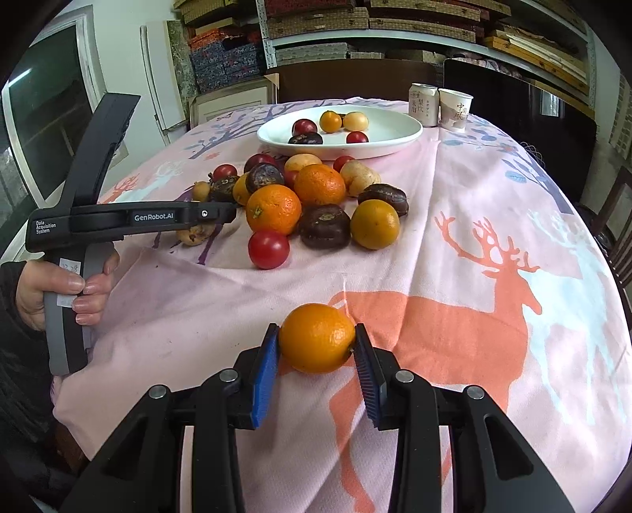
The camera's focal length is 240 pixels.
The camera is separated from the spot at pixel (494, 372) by 10.4 cm.
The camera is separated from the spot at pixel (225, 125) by 54.9 cm.
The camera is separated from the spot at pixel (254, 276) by 17.6 cm.
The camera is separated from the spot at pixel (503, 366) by 10.5 cm.
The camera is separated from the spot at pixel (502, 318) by 12.8 cm.
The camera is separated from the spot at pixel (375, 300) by 15.3 cm.
